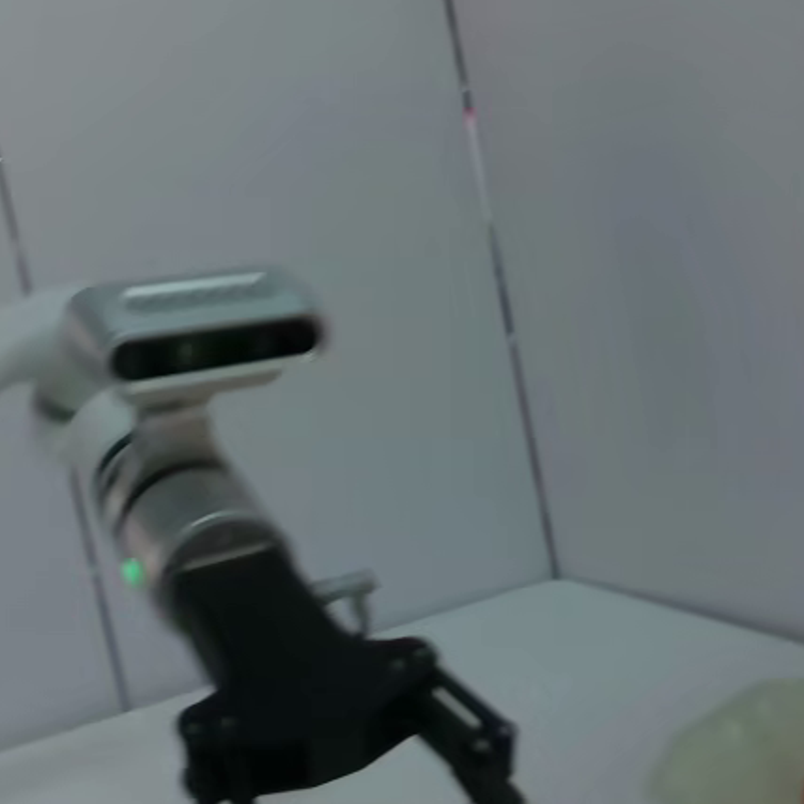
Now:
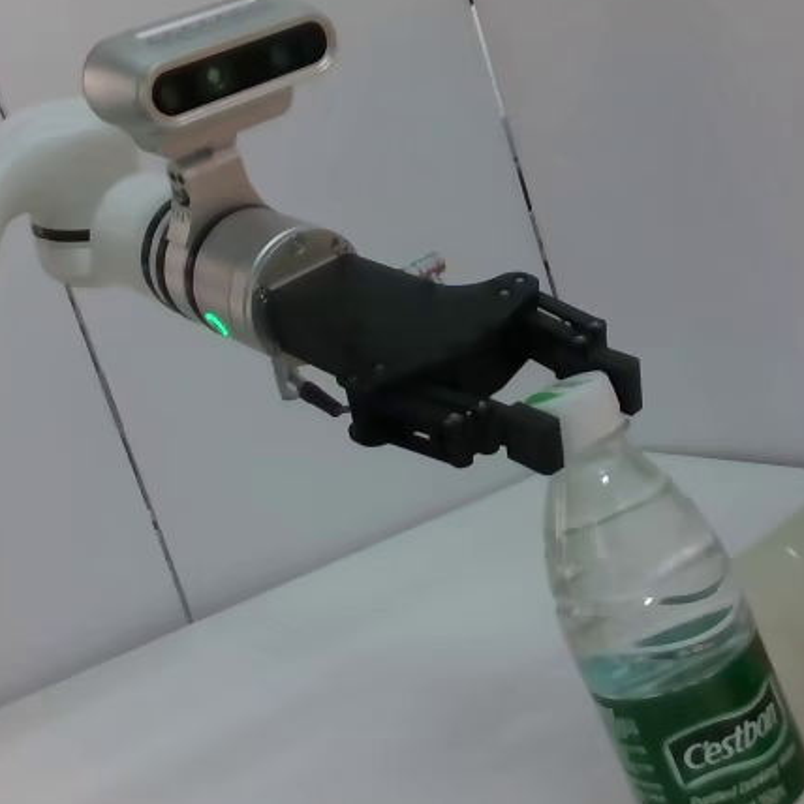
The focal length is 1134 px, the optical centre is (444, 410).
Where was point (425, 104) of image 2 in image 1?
[424, 228]
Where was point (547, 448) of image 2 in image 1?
moved
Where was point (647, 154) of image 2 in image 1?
[632, 306]
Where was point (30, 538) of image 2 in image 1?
out of view
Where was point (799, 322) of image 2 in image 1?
[763, 488]
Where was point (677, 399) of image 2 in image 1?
[637, 544]
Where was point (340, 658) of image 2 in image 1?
hidden
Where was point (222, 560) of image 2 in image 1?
[166, 656]
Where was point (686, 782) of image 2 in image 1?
out of view
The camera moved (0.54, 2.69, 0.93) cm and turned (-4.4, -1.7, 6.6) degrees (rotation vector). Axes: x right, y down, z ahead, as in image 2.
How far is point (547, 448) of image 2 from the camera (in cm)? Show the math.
Same point in image 1: it moved, so can't triangulate
Depth ≈ 37.0 cm
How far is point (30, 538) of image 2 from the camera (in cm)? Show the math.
Same point in image 1: out of view, so can't triangulate
Depth ≈ 87.1 cm
